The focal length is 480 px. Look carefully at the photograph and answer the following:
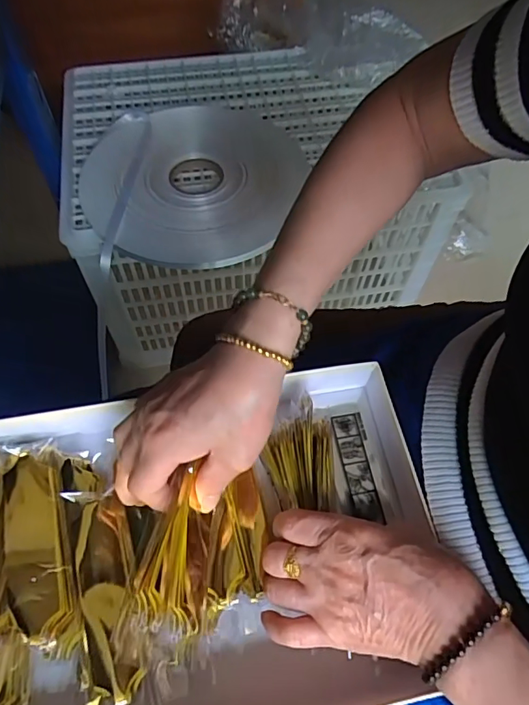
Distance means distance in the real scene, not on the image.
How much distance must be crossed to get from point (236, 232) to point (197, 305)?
259 millimetres

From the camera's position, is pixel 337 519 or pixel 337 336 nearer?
pixel 337 519

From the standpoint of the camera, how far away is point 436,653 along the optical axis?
9.77 inches

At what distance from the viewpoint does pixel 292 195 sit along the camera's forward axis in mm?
812

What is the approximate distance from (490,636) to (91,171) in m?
0.830

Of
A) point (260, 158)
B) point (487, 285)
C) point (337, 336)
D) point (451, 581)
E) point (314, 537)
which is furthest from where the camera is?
point (487, 285)

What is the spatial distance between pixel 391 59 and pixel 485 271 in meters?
0.581

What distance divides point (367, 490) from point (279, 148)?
694 millimetres

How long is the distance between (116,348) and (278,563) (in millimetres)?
802

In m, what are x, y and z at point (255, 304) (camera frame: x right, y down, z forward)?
(-0.005, -0.028, 0.277)

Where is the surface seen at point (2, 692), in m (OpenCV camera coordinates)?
(-0.158, 0.205, 0.289)

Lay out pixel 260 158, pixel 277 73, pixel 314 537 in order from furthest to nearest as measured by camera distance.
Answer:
1. pixel 277 73
2. pixel 260 158
3. pixel 314 537

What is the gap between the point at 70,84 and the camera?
0.981 m

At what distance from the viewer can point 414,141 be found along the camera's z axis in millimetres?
292

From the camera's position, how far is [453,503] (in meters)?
0.305

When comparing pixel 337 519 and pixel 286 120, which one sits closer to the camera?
pixel 337 519

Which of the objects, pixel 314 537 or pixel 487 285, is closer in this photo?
pixel 314 537

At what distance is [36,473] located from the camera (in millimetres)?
340

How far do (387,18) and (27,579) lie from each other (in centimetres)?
109.1

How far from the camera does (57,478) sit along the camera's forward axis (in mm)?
343

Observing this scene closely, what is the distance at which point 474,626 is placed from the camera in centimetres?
24.6

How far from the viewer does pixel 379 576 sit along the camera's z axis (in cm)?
26.7

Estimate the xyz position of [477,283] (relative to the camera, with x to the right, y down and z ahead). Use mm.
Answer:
(561, -182, 1261)
